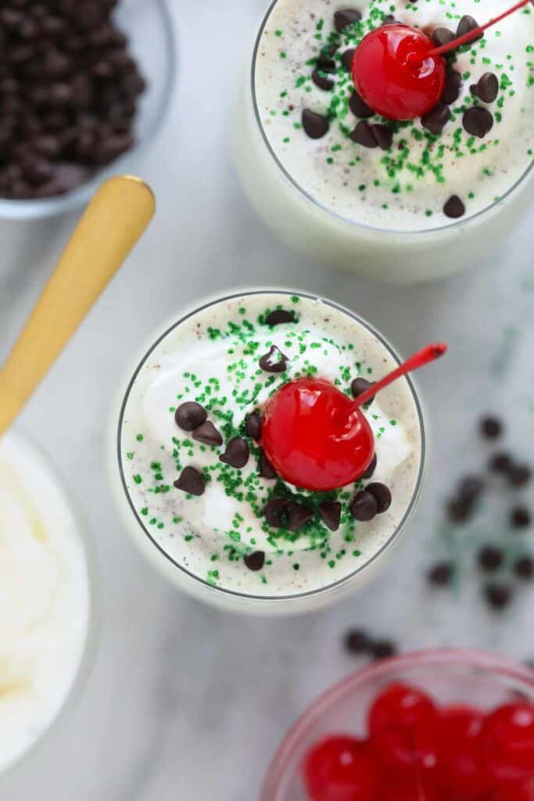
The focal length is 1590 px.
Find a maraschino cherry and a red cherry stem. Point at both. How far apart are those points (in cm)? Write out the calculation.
Maraschino cherry: pixel (324, 429), depth ≈ 32.1 cm
Red cherry stem: pixel (403, 371), depth ≈ 32.5 cm
Offset in the image plane ≈ 2.0 cm
Depth offset = 32.5 - 32.1 = 0.4 cm
Distance = √(offset in the image plane² + depth offset²) = √(2.0² + 0.4²) = 2.0 cm
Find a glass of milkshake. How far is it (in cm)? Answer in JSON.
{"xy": [231, 471], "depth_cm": 35.0}
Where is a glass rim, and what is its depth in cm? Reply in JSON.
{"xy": [395, 531], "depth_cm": 36.0}
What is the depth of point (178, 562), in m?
0.36
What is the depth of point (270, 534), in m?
0.35
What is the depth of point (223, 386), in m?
0.35
